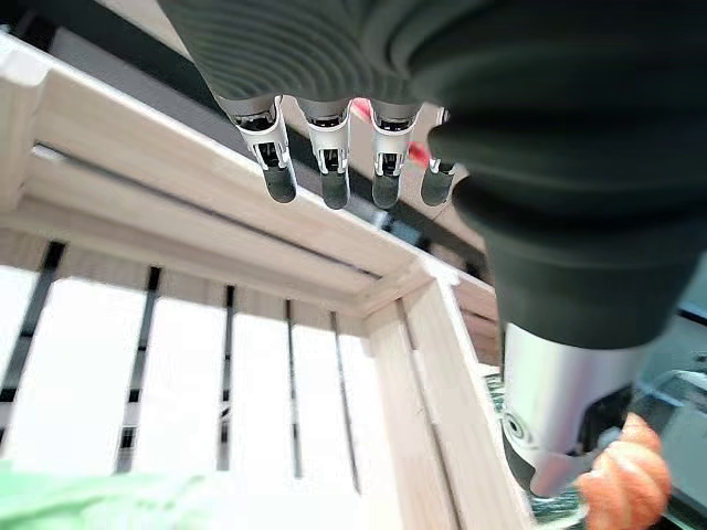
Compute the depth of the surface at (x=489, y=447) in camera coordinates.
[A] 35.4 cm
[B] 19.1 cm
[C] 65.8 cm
A
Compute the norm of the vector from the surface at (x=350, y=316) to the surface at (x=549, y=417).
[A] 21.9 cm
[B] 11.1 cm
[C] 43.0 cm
C
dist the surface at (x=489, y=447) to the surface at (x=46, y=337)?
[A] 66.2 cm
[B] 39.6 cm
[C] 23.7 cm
B
